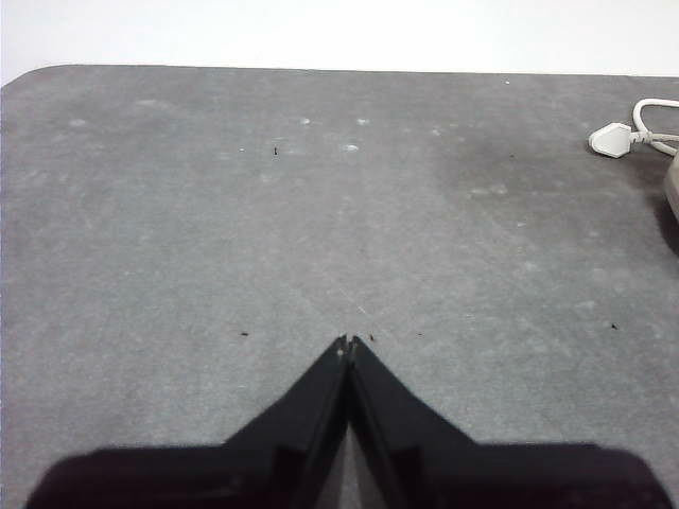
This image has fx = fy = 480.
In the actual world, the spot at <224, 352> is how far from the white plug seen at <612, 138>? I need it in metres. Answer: 0.424 metres
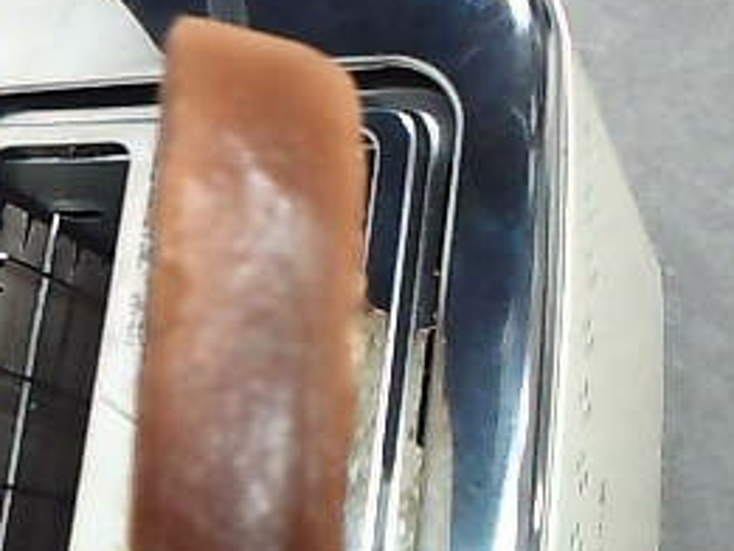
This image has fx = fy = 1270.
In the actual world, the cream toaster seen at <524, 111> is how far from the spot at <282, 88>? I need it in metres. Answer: 0.137 metres
